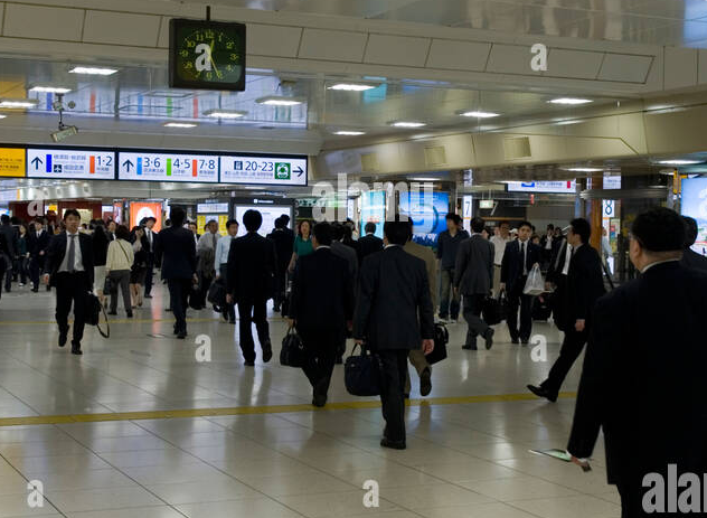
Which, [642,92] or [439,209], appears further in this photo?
[439,209]

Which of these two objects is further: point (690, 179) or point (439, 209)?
point (439, 209)

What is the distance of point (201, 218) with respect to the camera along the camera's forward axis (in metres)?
34.5

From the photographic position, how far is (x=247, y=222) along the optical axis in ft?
38.8

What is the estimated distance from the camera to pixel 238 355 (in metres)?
13.8

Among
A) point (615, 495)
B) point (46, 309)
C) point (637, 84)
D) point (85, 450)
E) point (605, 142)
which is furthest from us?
point (46, 309)

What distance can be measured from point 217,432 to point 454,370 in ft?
15.1

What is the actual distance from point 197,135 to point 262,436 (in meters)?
14.3

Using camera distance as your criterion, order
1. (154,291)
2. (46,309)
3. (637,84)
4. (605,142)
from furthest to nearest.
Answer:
(154,291) > (46,309) > (605,142) > (637,84)

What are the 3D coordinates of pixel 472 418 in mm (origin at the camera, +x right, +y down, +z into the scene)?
(964, 1294, 9364)

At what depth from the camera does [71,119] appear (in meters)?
19.7

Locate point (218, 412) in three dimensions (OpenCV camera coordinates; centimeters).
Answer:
(-110, 125, 951)

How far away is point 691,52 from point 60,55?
23.5ft

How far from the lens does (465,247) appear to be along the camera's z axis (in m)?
14.6

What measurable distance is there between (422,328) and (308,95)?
8200 millimetres

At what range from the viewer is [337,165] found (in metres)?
24.8

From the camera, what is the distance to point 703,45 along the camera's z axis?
9799 mm

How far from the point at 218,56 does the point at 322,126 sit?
42.1 ft

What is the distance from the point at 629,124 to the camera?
1649 cm

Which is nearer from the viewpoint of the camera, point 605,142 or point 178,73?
point 178,73

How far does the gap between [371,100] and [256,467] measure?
9814 millimetres

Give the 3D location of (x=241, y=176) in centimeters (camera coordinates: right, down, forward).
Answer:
(-225, -166, 2322)

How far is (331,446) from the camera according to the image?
317 inches
